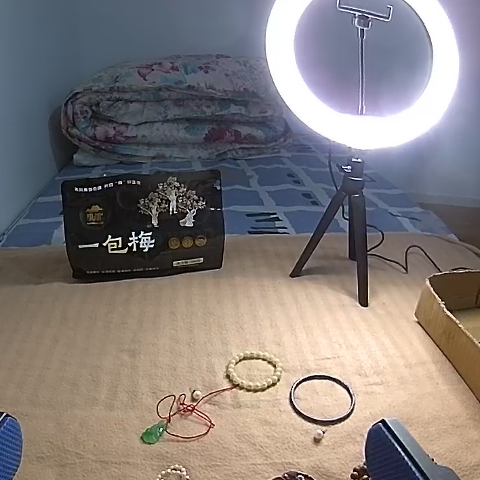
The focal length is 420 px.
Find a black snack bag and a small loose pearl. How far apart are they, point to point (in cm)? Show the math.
Black snack bag: at (146, 224), depth ≈ 59.6 cm
Small loose pearl: at (318, 437), depth ≈ 36.5 cm
Gap across the image ≈ 30.2 cm
Depth gap = 59.6 - 36.5 = 23.1 cm
Total distance = √(gap across the image² + depth gap²) = √(30.2² + 23.1²) = 38.0 cm
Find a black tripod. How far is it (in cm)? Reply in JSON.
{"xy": [358, 156], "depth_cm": 51.4}
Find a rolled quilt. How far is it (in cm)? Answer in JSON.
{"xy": [175, 108], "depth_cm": 115.3}
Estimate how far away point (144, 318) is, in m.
0.540
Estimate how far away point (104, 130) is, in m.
1.155
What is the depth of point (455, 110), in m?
1.553
